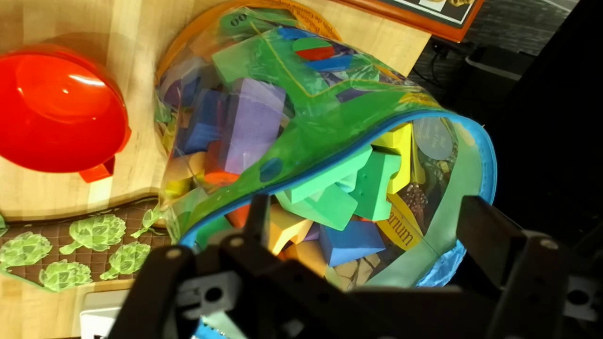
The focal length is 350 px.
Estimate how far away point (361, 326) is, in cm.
7.1
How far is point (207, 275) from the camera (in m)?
0.108
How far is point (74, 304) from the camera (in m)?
0.647
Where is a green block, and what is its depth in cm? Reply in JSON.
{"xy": [369, 193], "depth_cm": 39.8}
